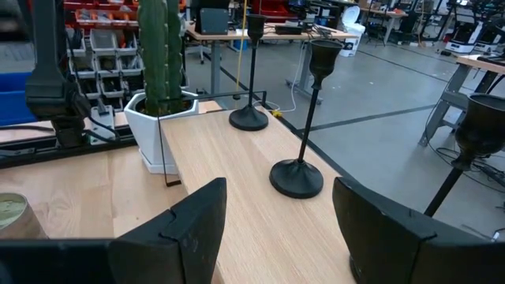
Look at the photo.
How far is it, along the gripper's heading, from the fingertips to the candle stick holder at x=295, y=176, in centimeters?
The candle stick holder at x=295, y=176: 18.2 cm.
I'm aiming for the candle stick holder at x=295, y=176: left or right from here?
Right, I think.
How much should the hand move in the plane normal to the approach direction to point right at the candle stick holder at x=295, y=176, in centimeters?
The gripper should go 4.0 cm right and 9.2 cm down.
